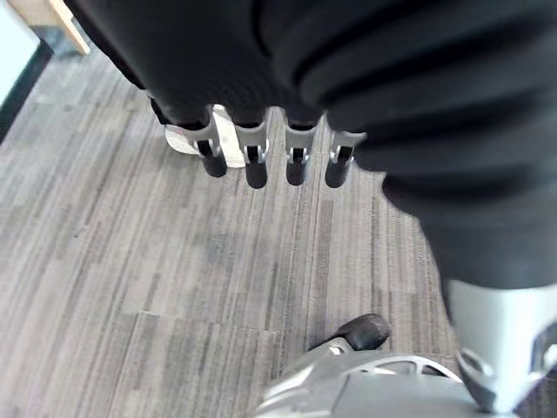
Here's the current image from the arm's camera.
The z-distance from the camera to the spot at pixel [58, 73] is 33.6 inches.
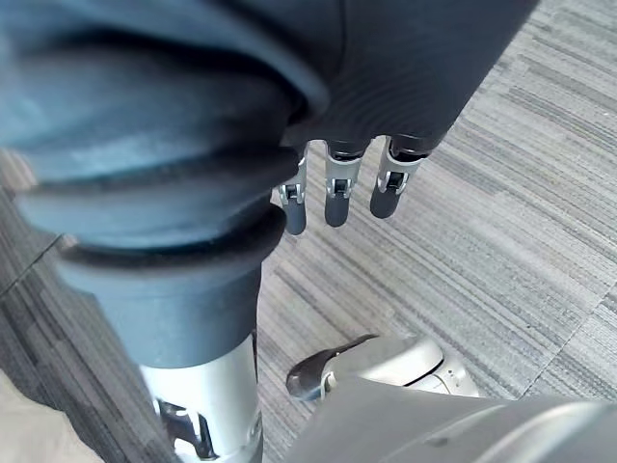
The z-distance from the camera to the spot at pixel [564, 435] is 4.4 inches.
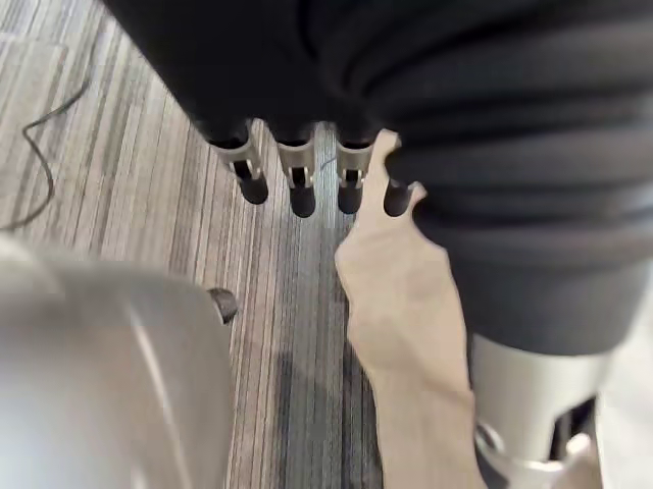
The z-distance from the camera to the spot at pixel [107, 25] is 22.1 inches.
